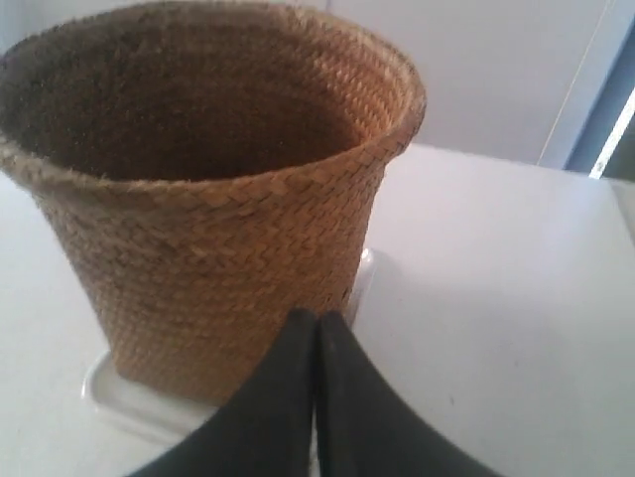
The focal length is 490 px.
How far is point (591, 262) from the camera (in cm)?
54.4
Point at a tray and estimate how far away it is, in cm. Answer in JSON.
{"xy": [128, 397], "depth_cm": 39.1}
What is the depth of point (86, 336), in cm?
43.8
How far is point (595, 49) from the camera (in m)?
0.85
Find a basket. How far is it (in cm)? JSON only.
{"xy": [207, 218], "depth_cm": 21.9}
